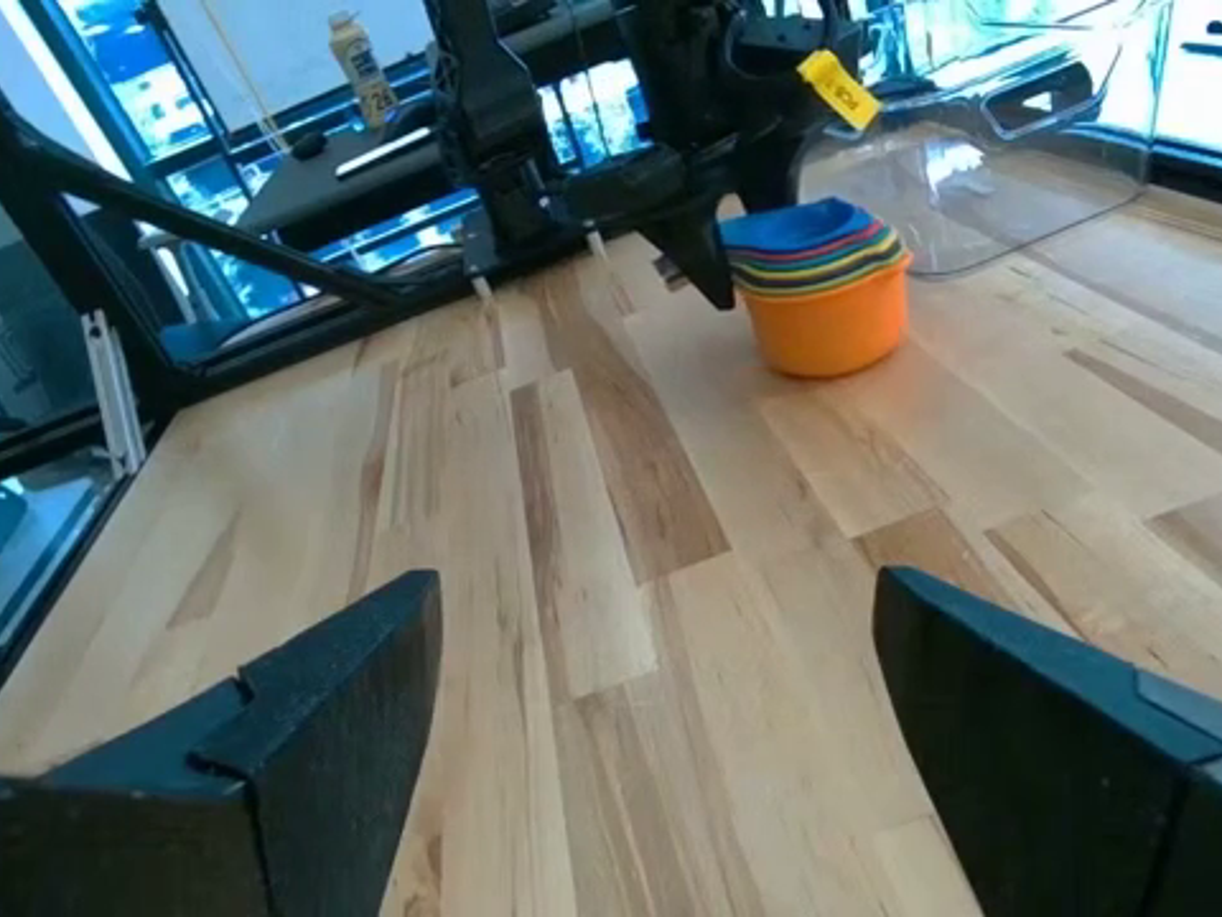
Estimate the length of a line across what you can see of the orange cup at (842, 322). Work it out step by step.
Physical size ≈ 7.7 cm
Opposite edges: (756, 341), (908, 308)
Size in the image = √((908 − 756)² + (341 − 308)²) = 156 px
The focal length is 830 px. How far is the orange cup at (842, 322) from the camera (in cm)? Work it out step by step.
Distance from the camera = focal length × physical size / size in the image = 830 × 7.7 / 156 = 41.0 cm
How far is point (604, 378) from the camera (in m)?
0.522
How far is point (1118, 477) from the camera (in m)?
0.311
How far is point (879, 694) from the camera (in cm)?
27.1
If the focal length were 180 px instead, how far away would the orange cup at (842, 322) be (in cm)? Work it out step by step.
Distance from the camera = focal length × physical size / size in the image = 180 × 7.7 / 156 = 8.9 cm
